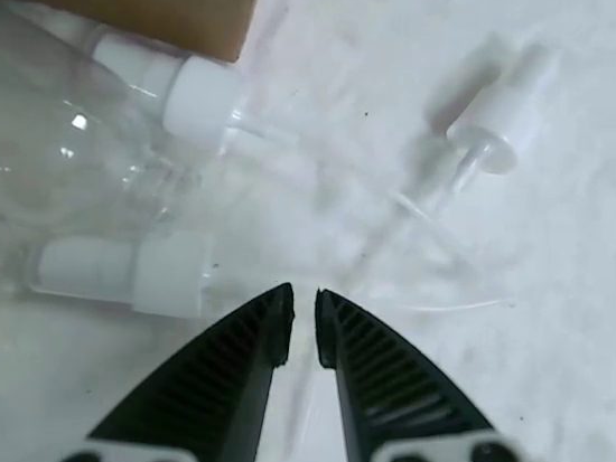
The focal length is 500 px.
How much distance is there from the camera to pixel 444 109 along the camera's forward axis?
16.7 centimetres

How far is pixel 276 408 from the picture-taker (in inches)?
5.67

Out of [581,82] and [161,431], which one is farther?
[581,82]

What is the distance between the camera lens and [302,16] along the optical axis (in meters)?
0.16

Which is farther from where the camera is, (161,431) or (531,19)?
(531,19)

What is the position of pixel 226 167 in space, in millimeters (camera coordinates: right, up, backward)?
(-24, 19, -148)

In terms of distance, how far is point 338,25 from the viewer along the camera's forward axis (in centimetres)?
16.3

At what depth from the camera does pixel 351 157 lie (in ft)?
0.52

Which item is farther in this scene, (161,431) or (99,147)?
(99,147)

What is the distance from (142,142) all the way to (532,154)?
12.6cm

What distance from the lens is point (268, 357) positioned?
115mm

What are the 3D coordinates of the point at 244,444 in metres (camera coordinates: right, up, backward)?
(-0.012, -0.041, -0.097)

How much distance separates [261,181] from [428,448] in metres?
0.10

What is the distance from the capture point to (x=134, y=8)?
0.413 ft

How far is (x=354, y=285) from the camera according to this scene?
0.502 ft

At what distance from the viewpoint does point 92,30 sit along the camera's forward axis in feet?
0.46

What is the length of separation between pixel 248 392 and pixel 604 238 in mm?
136

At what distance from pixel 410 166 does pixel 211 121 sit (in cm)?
6.5

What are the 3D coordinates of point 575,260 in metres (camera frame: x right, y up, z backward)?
(0.089, -0.010, -0.166)

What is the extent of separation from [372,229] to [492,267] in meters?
0.04

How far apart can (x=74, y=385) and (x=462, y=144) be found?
0.13m
